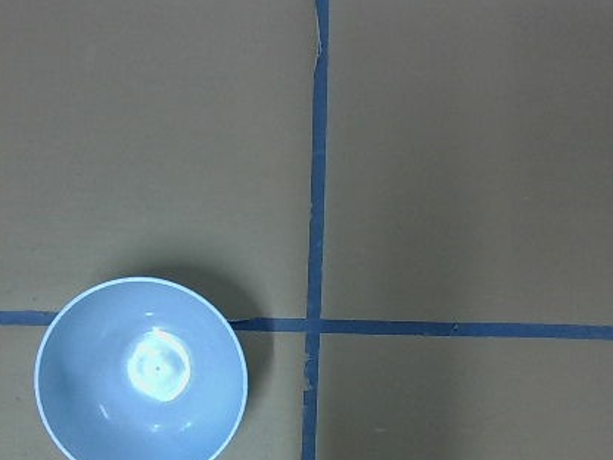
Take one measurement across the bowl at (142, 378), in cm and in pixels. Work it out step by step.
Actual size ≈ 13.7 cm
Opposite edges: (34, 381), (246, 381)
Size in pixels = 246 - 34 = 212 px
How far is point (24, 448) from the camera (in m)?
0.504
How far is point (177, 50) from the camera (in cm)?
47.9
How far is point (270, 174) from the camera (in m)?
0.485
